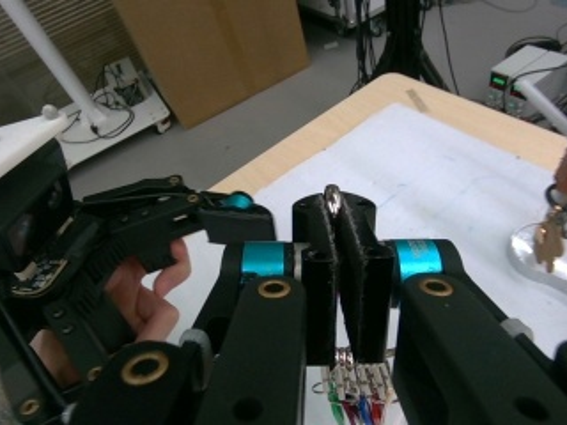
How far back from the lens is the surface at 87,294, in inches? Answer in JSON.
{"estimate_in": 6.7}
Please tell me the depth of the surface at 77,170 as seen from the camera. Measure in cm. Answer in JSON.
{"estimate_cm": 186.1}
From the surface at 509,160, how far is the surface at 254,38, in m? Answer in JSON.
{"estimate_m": 1.578}
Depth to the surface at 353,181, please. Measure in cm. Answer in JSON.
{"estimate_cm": 47.2}
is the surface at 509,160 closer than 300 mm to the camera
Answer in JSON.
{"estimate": false}
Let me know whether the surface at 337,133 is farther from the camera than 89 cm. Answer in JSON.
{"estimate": false}
